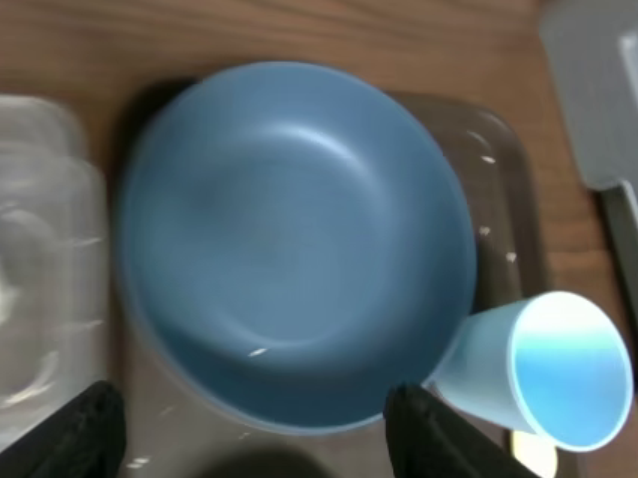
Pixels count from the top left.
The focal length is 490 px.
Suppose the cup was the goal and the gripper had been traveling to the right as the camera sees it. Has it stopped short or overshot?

stopped short

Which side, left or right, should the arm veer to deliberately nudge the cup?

right

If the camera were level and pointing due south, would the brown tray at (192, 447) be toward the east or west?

east

